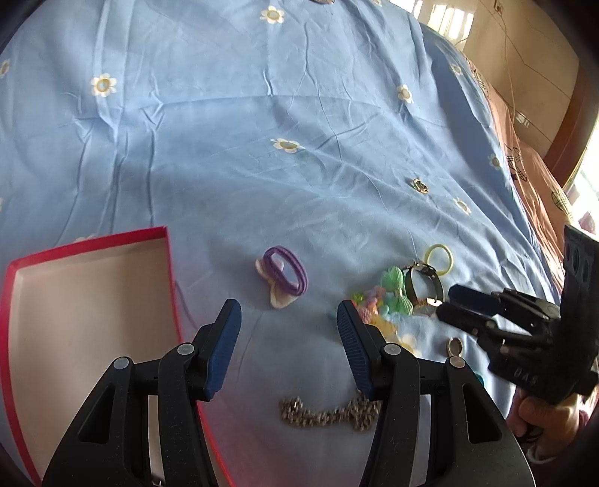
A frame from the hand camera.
Find the distance between the spot at column 468, row 348 and the camera. Answer in cm. Leave out the unit.
=> 17.6
In this picture, how far from the camera is the spot at column 240, row 186? Answer in cm. Leave out the unit.
=> 24.6
Which has the lower depth value, the spot at column 288, row 352 or the spot at column 400, row 329?
=> spot at column 288, row 352
What distance separates the spot at column 181, row 141 from the camera? Answer in cm. Leave out the unit.
=> 28.9
distance the spot at column 468, row 348 and the spot at column 440, row 174
Answer in cm. Leave out the unit.
=> 36.8
Say the depth of the spot at column 302, row 151. Answer in cm. Leave out the unit.
=> 31.5
